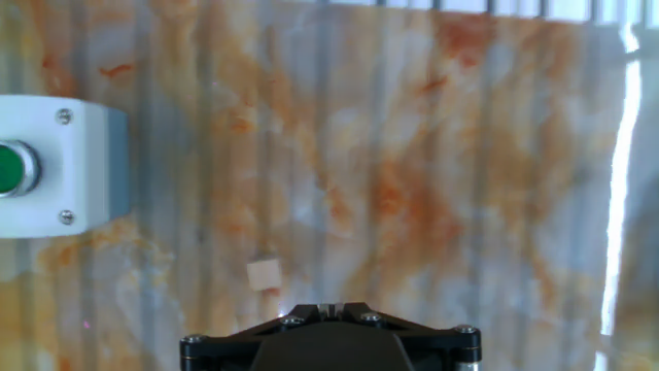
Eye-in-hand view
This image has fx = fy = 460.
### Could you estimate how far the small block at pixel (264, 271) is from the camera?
~35.8 cm

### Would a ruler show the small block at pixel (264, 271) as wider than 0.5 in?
Yes

